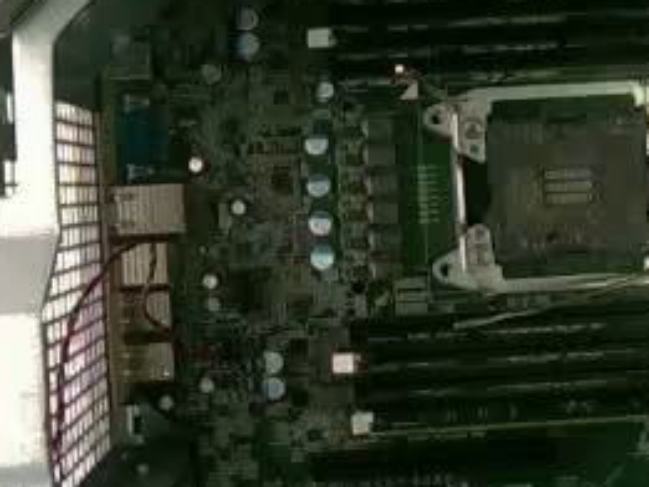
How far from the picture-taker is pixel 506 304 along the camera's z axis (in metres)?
0.36

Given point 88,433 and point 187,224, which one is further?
point 187,224

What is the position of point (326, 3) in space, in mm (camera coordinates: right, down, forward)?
(1, -86, 349)

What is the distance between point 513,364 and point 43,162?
0.20 metres

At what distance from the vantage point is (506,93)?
1.171 feet

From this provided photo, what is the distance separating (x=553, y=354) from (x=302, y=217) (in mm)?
104

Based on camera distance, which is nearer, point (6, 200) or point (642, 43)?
point (6, 200)

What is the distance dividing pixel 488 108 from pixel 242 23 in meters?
0.10

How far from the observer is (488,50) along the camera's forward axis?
0.36 metres

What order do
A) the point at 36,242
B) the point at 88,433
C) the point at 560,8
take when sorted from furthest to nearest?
the point at 560,8 → the point at 88,433 → the point at 36,242

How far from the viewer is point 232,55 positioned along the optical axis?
1.182 feet

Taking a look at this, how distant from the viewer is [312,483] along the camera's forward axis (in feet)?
1.21

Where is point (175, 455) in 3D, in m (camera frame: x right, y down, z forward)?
(-0.053, 0.075, 0.360)

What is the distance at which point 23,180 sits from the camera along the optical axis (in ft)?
0.75

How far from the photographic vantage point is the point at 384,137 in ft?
1.16

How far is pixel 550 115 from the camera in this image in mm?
357

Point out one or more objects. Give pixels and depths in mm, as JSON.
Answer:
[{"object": "square socket", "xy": [560, 182], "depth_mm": 358}]
